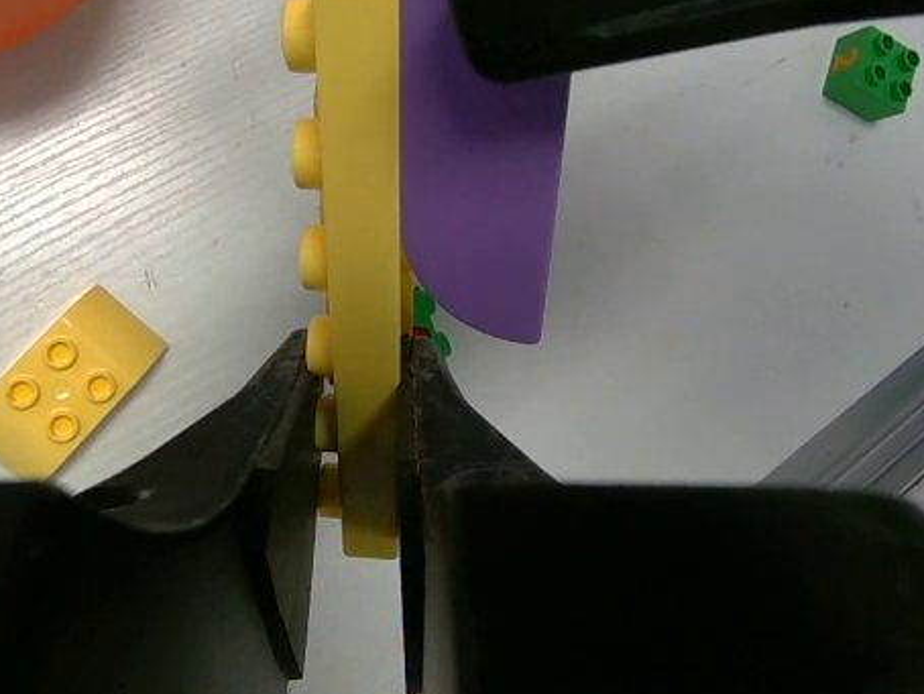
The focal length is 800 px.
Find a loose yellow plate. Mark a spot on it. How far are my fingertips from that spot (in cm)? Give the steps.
Where the fingertips would meet: at (363, 350), depth ≈ 14.9 cm
Loose yellow plate: at (62, 375), depth ≈ 25.0 cm
Forward = object depth - fingertip depth = 25.0 - 14.9 = 10.1 cm
Right of the fingertips ≈ -9.8 cm
Down from the fingertips ≈ 1.9 cm
Straight-line distance = √(forward² + right² + down²) = √(10.1² + (-9.8)² + 1.9²) = 14.2 cm
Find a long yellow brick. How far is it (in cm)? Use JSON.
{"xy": [359, 171], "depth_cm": 10.0}
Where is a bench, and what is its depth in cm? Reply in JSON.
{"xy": [1, 192], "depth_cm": 26.6}
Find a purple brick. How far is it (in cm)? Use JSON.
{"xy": [493, 202], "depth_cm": 10.7}
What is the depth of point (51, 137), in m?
0.272
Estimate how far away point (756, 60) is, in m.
0.369
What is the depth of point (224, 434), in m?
0.094
